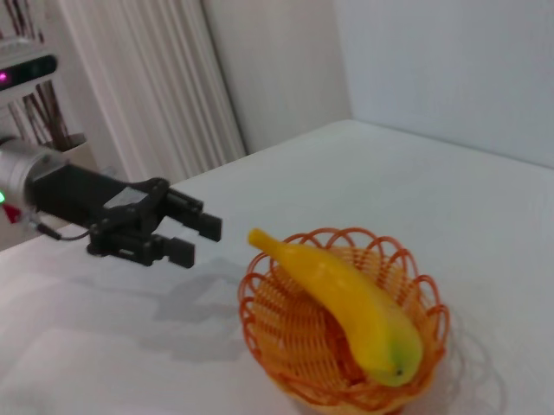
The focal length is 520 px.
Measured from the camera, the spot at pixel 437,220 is 47.5 cm away.
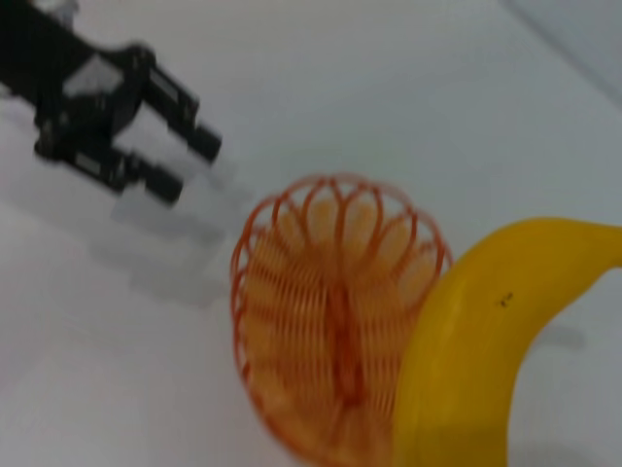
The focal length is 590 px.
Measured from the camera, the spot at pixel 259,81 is 49.0 cm away.
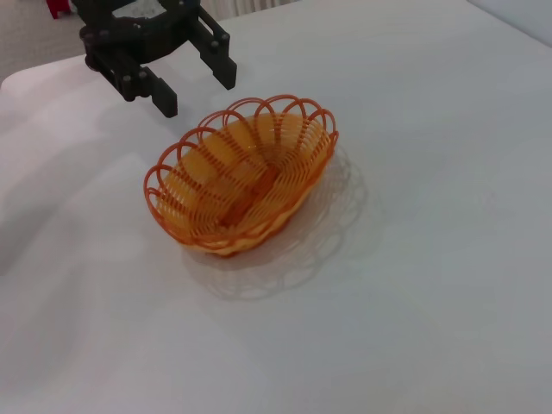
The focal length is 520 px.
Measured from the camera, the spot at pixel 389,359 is 30.0 cm away.
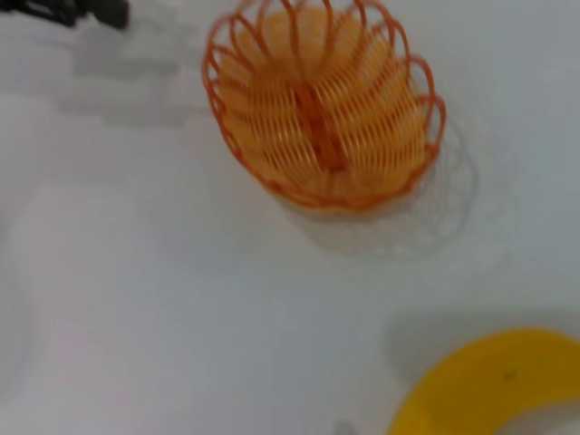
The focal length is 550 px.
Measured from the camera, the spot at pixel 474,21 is 38.5 cm away.
